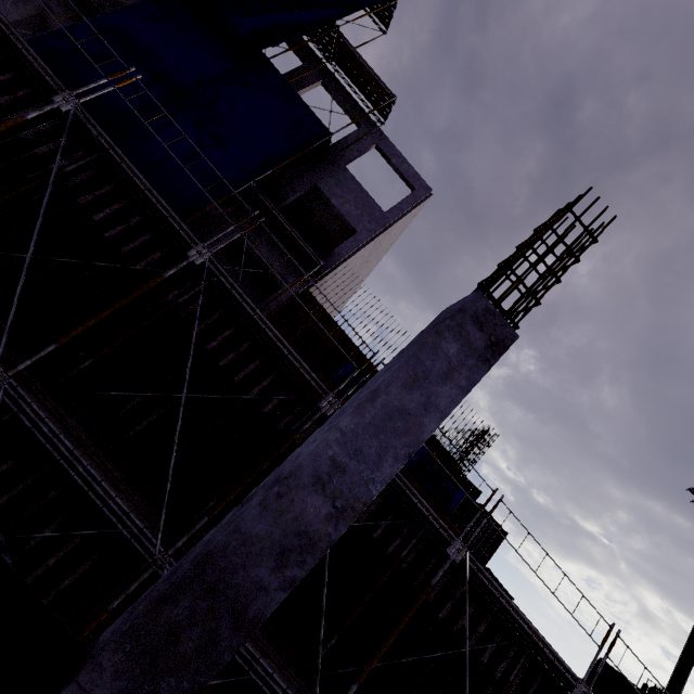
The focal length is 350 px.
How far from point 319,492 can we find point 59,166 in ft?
33.2

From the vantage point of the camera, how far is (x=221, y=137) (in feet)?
42.2

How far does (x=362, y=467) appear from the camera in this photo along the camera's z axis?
2697 mm

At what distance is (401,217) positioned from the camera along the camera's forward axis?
16.5m

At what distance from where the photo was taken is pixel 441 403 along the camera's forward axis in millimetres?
2977

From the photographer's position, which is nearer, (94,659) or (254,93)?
(94,659)

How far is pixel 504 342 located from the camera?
10.7ft

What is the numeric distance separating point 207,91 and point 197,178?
3.70 m

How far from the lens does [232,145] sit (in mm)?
12922

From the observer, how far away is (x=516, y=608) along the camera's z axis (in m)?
7.18

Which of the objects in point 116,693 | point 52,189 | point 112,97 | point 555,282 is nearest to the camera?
point 116,693

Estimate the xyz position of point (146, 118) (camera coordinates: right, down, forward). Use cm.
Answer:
(-708, -807, 1227)

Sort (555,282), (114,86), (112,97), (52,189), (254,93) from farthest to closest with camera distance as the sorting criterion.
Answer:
(254,93)
(112,97)
(52,189)
(114,86)
(555,282)

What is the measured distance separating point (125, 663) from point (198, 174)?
537 inches

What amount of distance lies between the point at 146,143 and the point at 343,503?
14.4 metres

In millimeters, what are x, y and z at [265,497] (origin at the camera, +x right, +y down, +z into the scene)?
(-585, 1074, 2480)

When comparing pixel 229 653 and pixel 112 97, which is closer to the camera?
pixel 229 653

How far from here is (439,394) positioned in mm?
2990

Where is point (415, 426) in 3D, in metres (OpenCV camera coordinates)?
(0.57, 0.66, 2.88)

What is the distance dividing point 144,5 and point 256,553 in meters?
19.1

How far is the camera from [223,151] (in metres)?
12.8

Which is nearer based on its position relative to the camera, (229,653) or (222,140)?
(229,653)

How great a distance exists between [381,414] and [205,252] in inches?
227
